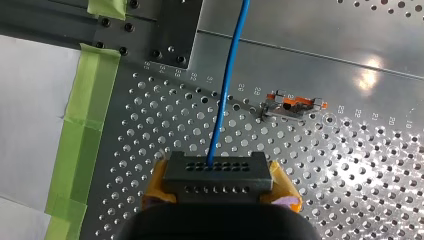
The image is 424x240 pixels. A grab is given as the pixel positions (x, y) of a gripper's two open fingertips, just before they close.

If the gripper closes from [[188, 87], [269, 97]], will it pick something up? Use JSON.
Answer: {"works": false, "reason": "finger_hits_object"}

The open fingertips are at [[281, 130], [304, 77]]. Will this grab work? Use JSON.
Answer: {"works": true}

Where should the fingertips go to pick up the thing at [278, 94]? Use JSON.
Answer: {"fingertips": [[285, 124], [292, 83]]}

